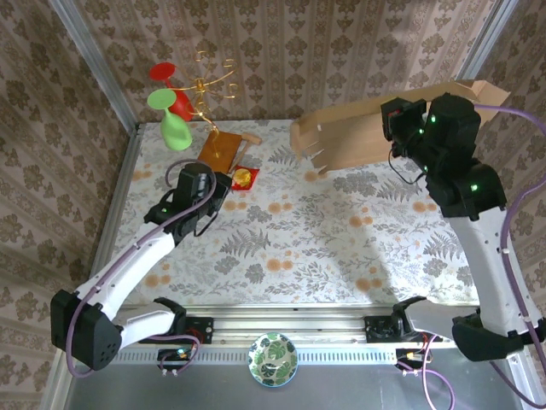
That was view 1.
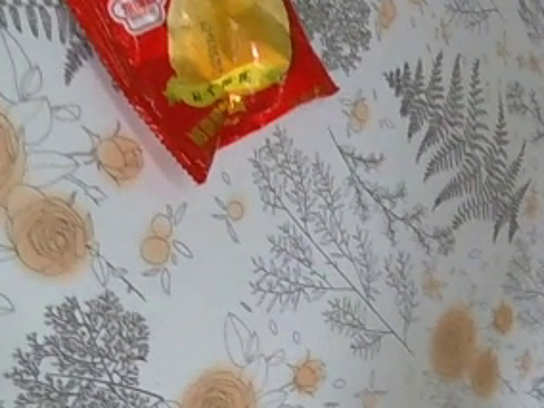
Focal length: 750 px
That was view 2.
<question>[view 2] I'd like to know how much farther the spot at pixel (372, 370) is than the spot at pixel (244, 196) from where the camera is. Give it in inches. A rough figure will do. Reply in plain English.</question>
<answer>Around 2 inches deeper.</answer>
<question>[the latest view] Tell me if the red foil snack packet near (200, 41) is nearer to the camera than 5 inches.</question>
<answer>Nope</answer>
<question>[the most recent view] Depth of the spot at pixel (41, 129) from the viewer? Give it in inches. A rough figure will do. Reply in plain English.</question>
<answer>The depth is 11 inches.</answer>
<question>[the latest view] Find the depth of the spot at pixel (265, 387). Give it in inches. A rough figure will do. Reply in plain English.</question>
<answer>I'd say 13 inches.</answer>
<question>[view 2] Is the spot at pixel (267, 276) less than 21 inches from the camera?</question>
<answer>Yep</answer>
